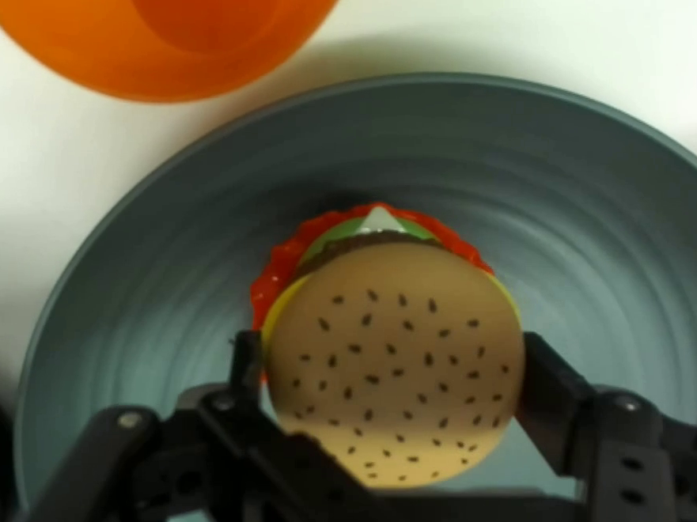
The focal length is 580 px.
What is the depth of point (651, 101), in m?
0.185
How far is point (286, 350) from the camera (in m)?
0.144
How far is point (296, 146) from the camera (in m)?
0.169
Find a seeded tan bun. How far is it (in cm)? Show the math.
Pixel: (394, 365)
Edge pixels: (291, 284), (502, 432)
Size in the image = sqrt((502 - 291)**2 + (432 - 284)**2) = 258 px
Physical size ~ 6.4 cm
Depth = focal length * physical size / size in the image = 580 * 6.4 / 258 = 14.4 cm
